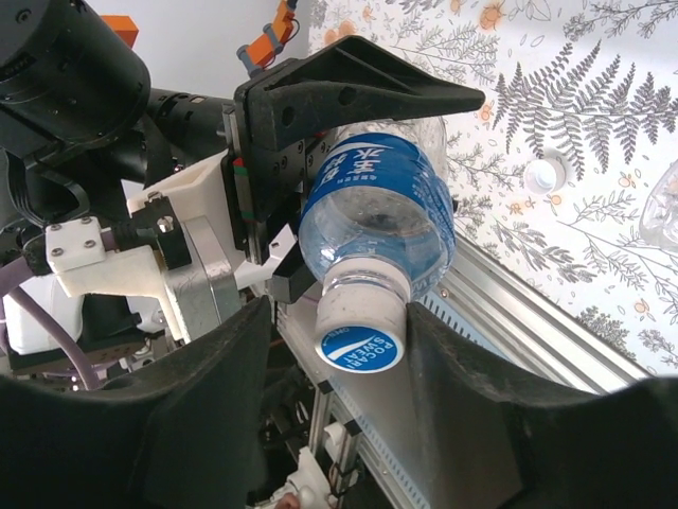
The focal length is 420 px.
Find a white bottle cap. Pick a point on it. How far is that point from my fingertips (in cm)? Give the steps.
Where the fingertips would meet: pixel (336, 306), depth ≈ 14.9 cm
White bottle cap: pixel (361, 323), depth ≈ 12.5 cm
Forward = object depth - fingertip depth = 12.5 - 14.9 = -2.4 cm
Right of the fingertips ≈ 0.8 cm
Down from the fingertips ≈ 0.2 cm
Straight-line distance = √(forward² + right² + down²) = √((-2.4)² + 0.8² + 0.2²) = 2.5 cm
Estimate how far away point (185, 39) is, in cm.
60.4
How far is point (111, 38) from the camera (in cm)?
18.4
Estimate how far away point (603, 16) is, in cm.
29.5
